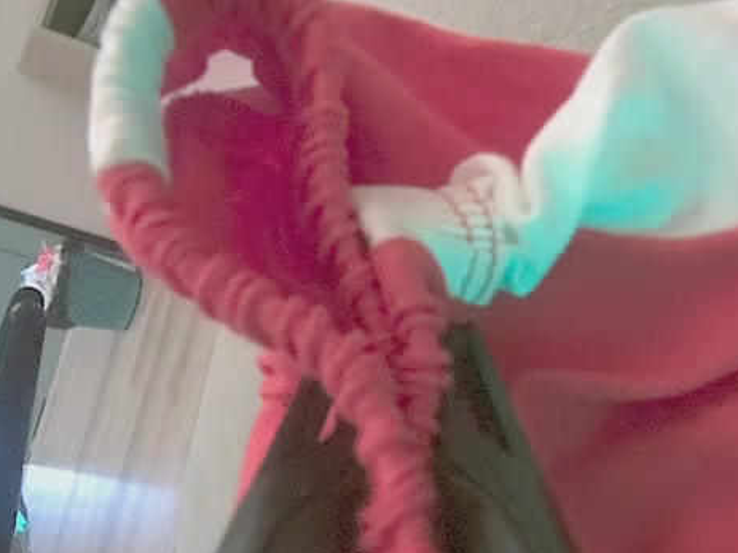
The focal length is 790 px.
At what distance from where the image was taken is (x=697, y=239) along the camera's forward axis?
136mm

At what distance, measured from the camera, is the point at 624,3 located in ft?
0.76

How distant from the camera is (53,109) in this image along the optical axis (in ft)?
7.43

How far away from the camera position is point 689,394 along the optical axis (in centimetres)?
14.4
